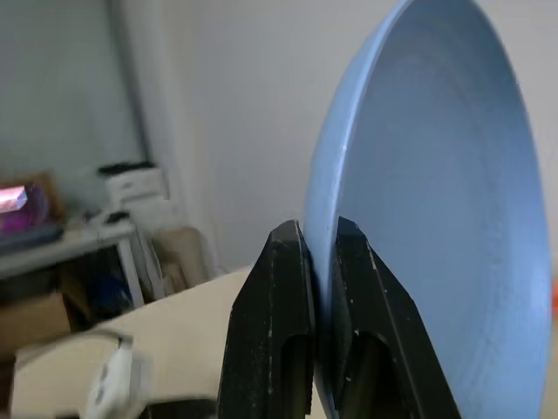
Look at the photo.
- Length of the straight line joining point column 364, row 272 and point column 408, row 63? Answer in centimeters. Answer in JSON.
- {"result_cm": 9.5}
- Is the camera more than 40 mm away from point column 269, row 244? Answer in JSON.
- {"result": true}
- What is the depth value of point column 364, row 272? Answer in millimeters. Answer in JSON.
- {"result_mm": 67}
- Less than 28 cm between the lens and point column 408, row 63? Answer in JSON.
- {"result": true}
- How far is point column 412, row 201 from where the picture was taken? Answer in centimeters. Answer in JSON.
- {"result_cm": 14.3}
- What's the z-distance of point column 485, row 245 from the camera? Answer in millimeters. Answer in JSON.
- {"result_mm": 191}
